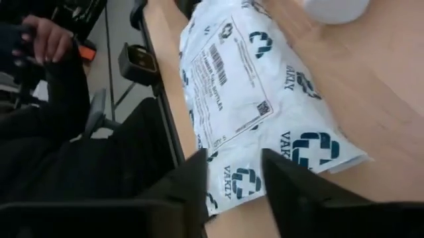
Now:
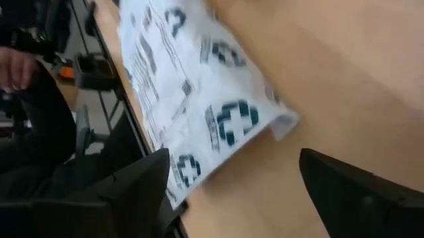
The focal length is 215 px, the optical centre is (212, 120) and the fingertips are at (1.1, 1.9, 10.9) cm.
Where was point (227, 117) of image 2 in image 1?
[304, 145]
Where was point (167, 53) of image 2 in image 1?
[245, 70]
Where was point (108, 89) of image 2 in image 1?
[147, 84]
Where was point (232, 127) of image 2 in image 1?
[308, 155]
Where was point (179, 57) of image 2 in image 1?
[261, 78]
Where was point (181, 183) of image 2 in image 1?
[231, 193]
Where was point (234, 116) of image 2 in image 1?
[312, 145]
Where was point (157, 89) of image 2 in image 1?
[222, 99]
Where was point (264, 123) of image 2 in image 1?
[344, 159]
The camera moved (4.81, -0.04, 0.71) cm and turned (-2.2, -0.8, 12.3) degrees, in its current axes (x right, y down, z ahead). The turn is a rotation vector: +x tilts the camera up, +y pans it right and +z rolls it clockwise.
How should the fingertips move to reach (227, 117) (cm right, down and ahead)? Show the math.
Same point in image 1: (304, 145)
Lens distortion: small
With the camera's turn undone = (304, 145) rotated by (2.2, 0.8, -12.3) degrees = (310, 116)
Parallax in x = 310 - 227 = 83 px
Pixels from centre = 310 - 212 = 98 px
Depth = (focal length · move right - pixels from centre · move ahead) / parallax = (215 · 4.81 - 98 · 0.71) / 83 = (1034.15 - 69.58) / 83 = 964.57 / 83 = 11.6 cm
Right of the camera = (x - centre x) · depth / focal length = (227 - 212) · 11.6 / 215 = 0.8 cm
Down from the camera = (y - centre y) · depth / focal length = (117 - 120) · 11.6 / 215 = -0.2 cm
Offset = (right, down, depth) - fingertips = (0.8, -0.2, 11.6) - (1.1, 1.9, 10.9) = (-0.3, -2.1, 0.7) cm
If I closed now, would that point be between the fingertips? maybe
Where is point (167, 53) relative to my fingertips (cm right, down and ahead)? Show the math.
Same point in image 1: (245, 70)
Lens distortion: small
With the camera's turn undone = (245, 70) rotated by (2.2, 0.8, -12.3) degrees = (236, 55)
Parallax in x = 236 - 167 = 69 px
Pixels from centre = 236 - 212 = 24 px
Depth = (focal length · move right - pixels from centre · move ahead) / parallax = (215 · 4.81 - 24 · 0.71) / 69 = (1034.15 - 17.04) / 69 = 1017.11 / 69 = 14.7 cm
Right of the camera = (x - centre x) · depth / focal length = (167 - 212) · 14.7 / 215 = -3.1 cm
Down from the camera = (y - centre y) · depth / focal length = (53 - 120) · 14.7 / 215 = -4.6 cm
Offset = (right, down, depth) - fingertips = (-3.1, -4.6, 14.7) - (1.1, 1.9, 10.9) = (-4.2, -6.5, 3.8) cm
If I closed now, would that point be between the fingertips? no
